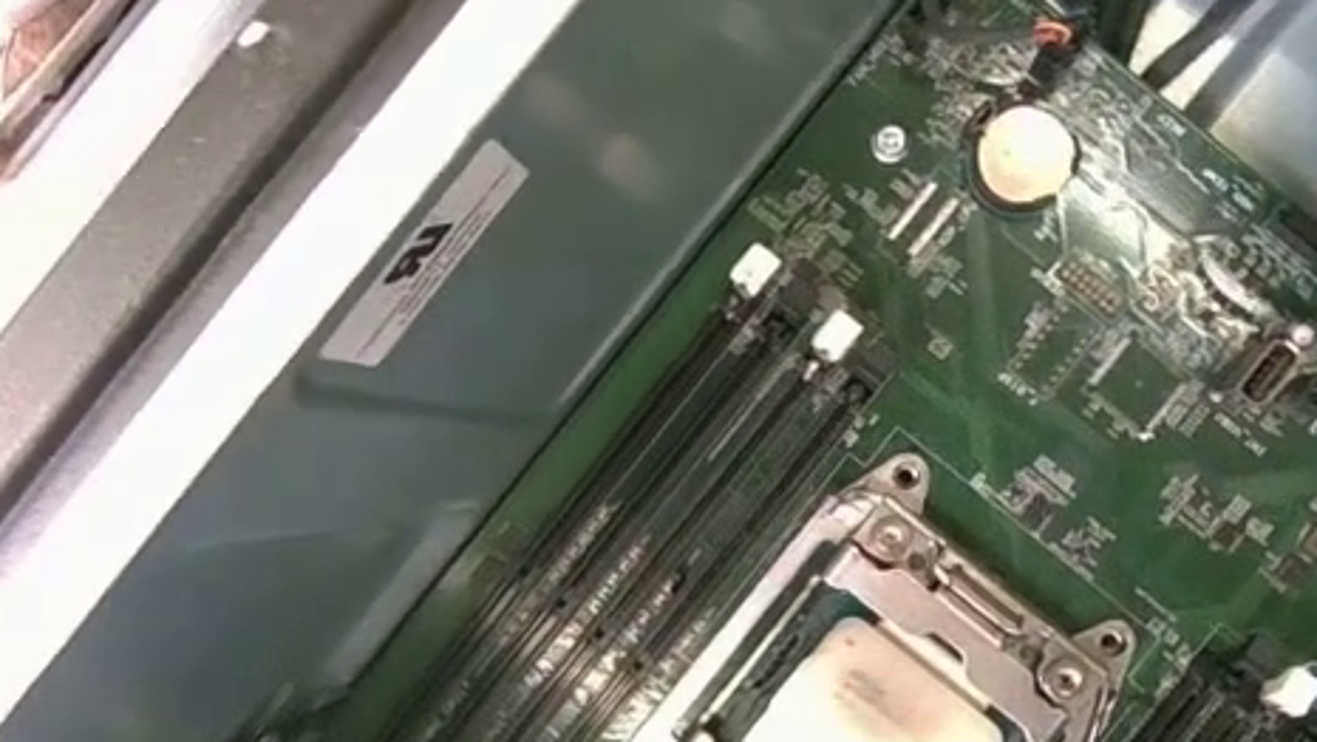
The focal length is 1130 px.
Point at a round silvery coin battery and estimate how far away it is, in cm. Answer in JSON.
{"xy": [1021, 145], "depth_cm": 23.0}
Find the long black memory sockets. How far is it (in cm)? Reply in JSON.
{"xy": [658, 550], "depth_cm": 23.4}
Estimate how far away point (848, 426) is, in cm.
23.4
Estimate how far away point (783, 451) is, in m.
0.234
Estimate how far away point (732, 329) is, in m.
0.232
